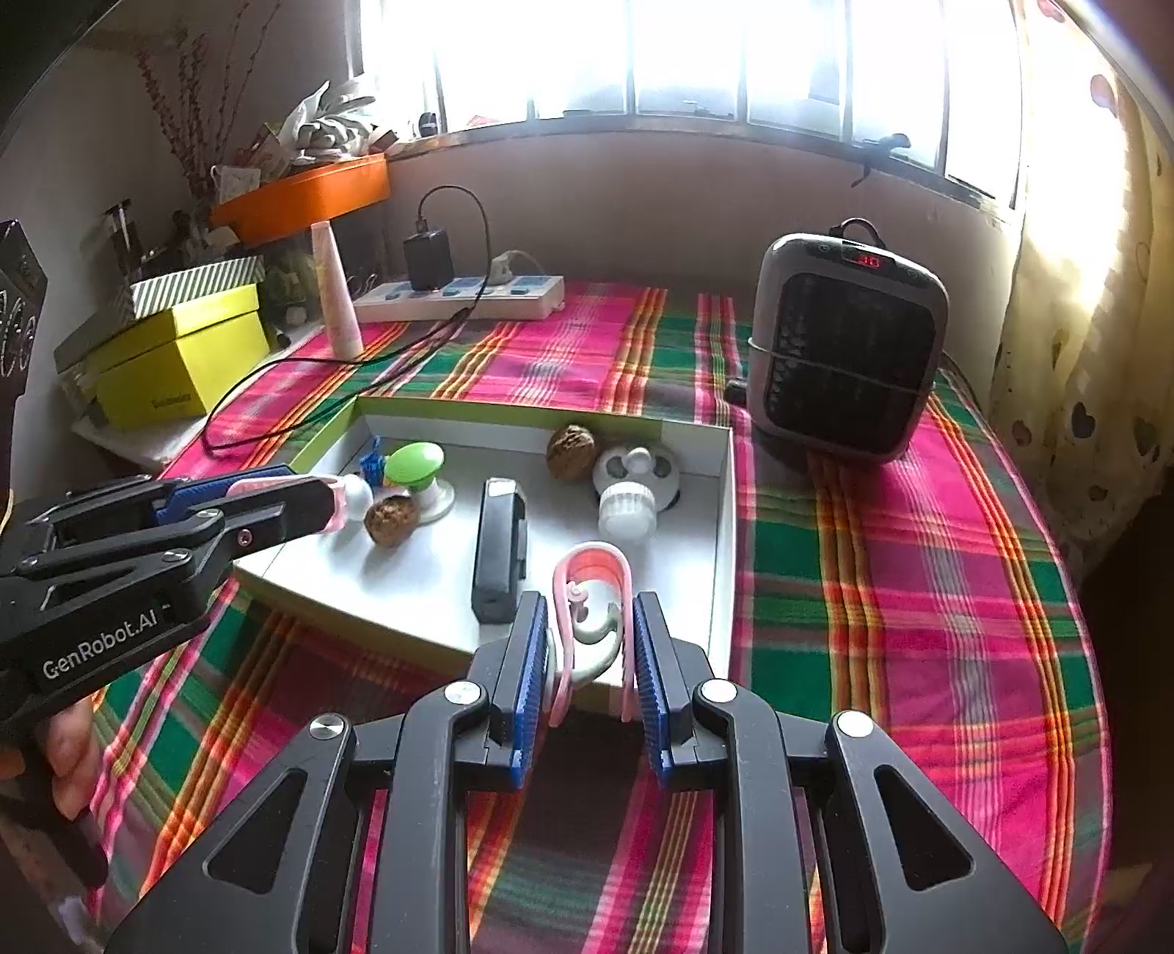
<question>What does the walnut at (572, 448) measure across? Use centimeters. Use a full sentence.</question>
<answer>The true width of the walnut at (572, 448) is 2.6 centimeters.</answer>
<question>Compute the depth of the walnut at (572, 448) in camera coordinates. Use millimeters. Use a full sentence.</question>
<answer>In camera coordinates, the walnut at (572, 448) has a depth of 231 millimeters.</answer>
